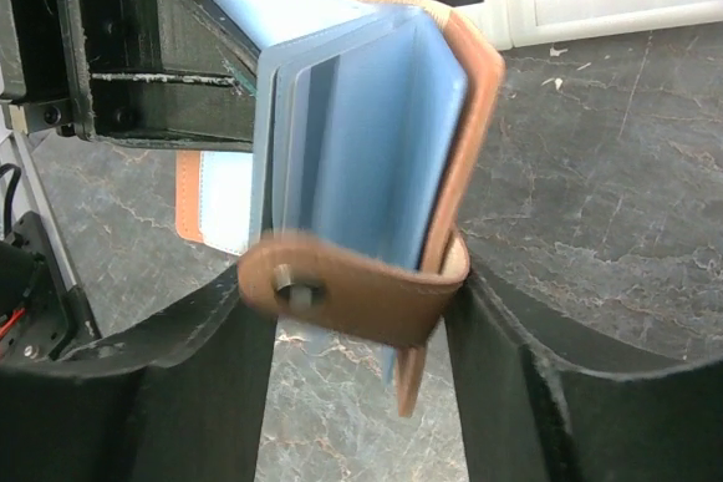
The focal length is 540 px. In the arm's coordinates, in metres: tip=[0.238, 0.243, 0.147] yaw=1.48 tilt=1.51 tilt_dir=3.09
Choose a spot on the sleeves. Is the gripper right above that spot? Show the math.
Sleeves: pixel (363, 127)
Spot straight below the gripper: (499, 377)
Error right in the picture ≈ 0.020 m, after correcting for the viewing angle (in raw pixels, the point is left of the landing spot)
Error up in the picture ≈ 0.008 m
Picture right, in the arm's axes = (cos(yaw), sin(yaw)) = (cos(1.48), sin(1.48)) = (0.091, 0.996)
Picture up, in the arm's axes = (-sin(yaw), cos(yaw)) = (-0.996, 0.091)
Move = error right * picture right + error up * picture up = 0.020 * (0.091, 0.996) + 0.008 * (-0.996, 0.091) = (-0.006, 0.021) m
Goal = tip + move = (0.238, 0.243) + (-0.006, 0.021) = (0.232, 0.264) m
Distance to move = sqrt((-0.006)^2 + 0.021^2) = 0.022 m
Lined up (within 0.02 m)? 0.022 >= 0.02, so no
